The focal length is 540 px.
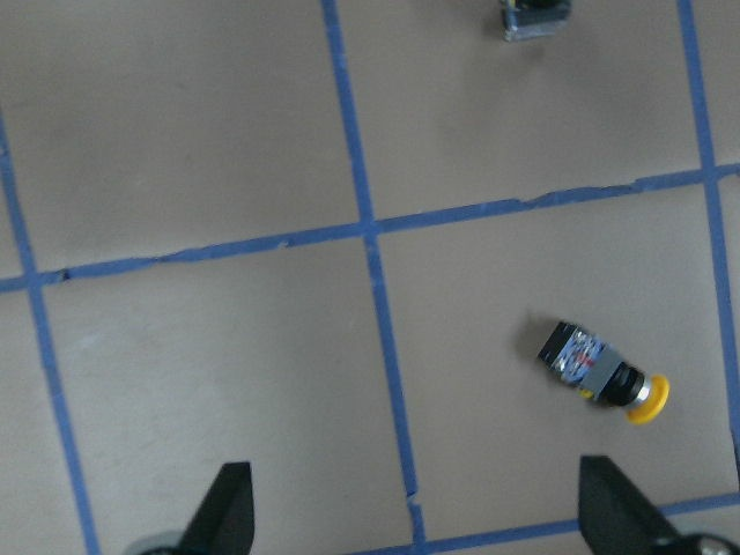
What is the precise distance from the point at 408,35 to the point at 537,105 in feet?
0.324

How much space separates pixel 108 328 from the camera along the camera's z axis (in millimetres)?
379

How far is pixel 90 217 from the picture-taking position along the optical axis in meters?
0.372

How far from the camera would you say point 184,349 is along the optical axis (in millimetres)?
381

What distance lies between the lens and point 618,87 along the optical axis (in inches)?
14.29

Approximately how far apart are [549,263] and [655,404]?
11.7 cm

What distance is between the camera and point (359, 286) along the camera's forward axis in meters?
0.377

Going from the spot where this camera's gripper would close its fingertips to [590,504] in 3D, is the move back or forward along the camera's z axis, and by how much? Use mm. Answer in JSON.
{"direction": "back", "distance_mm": 23}

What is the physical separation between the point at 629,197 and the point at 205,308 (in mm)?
305

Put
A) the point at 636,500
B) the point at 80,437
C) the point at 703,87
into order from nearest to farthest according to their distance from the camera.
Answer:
the point at 636,500 → the point at 703,87 → the point at 80,437

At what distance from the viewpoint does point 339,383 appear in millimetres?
383

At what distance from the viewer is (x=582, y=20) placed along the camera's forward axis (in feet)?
1.178

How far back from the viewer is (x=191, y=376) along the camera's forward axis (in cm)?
38.2

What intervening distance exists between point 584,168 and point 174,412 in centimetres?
33.5

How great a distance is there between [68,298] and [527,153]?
0.335 meters

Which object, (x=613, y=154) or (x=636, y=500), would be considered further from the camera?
(x=613, y=154)

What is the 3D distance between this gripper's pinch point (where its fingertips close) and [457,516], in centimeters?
26.6

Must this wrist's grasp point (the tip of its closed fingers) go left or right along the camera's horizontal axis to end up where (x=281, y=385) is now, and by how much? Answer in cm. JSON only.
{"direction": "left", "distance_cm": 7.6}

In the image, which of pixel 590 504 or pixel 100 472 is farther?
pixel 100 472

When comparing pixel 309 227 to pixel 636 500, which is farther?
pixel 309 227

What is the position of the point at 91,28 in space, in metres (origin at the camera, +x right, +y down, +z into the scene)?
(-0.189, -0.168, 0.361)

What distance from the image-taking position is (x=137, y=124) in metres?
0.366

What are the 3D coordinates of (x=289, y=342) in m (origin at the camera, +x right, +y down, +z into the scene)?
(-0.059, 0.046, 0.380)

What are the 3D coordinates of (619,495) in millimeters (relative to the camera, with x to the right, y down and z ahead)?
(56, 49, 122)

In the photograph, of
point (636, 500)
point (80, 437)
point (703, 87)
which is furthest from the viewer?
point (80, 437)

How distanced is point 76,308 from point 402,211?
239mm

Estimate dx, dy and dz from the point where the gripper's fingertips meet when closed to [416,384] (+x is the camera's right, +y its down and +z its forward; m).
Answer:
(0.020, 0.019, 0.223)
